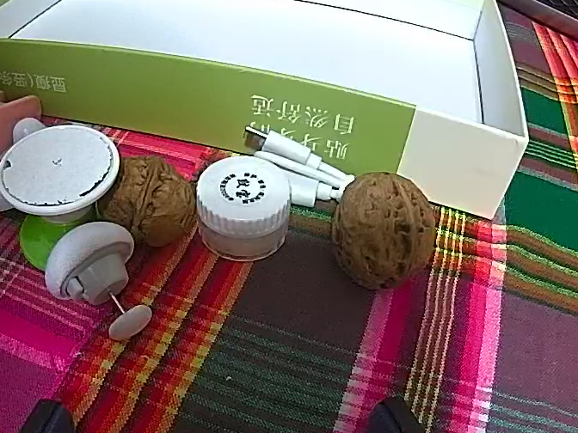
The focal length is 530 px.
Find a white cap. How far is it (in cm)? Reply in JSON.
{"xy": [241, 192], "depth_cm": 14.7}
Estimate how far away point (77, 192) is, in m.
0.131
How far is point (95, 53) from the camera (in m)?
0.167
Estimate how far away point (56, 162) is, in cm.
13.8
